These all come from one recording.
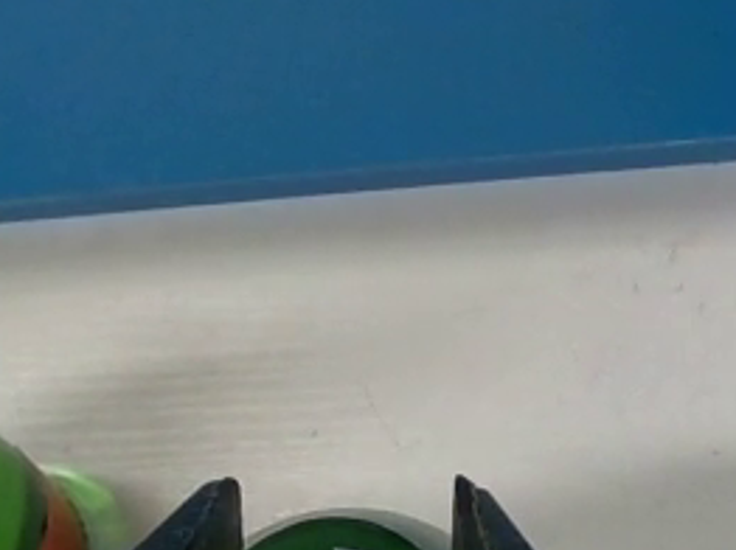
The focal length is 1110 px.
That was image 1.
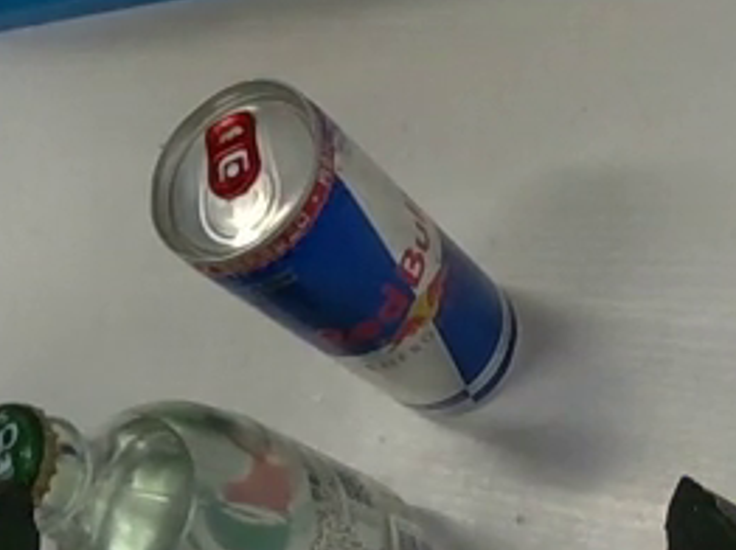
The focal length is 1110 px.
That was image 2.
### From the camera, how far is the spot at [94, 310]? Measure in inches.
I'd say 19.0 in.

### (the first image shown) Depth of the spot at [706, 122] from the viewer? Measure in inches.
It's 12.1 in away.

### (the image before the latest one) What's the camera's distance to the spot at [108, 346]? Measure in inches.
Roughly 12.8 in from the viewpoint.

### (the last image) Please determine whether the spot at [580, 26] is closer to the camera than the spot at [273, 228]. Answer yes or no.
no

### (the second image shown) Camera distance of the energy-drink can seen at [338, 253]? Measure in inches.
That's 11.2 in.

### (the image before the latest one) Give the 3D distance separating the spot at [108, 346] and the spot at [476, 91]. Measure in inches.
Just about 5.2 in.

